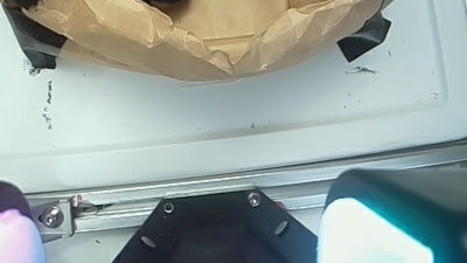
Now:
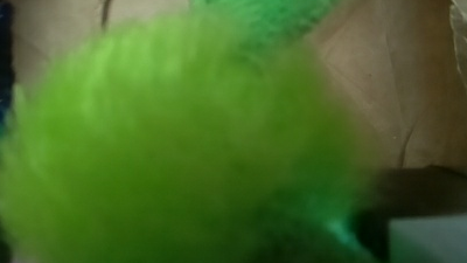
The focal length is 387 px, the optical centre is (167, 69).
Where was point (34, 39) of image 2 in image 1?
out of view
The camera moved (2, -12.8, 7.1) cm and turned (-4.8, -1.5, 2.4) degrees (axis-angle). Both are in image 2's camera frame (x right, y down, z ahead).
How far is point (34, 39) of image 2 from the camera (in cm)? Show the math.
Match in image 1: out of view, so can't triangulate
Estimated depth ≈ 21.7 cm
